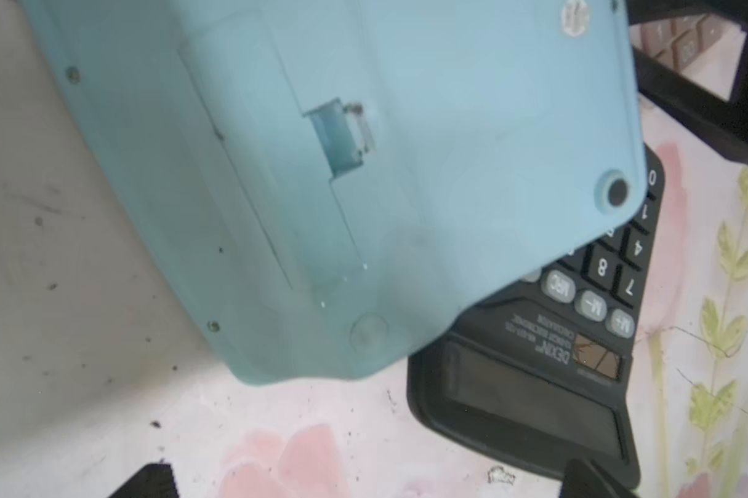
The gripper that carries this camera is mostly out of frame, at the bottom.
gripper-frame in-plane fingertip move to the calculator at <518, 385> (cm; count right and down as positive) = (+5.4, +2.0)
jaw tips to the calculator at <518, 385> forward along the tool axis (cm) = 5.1
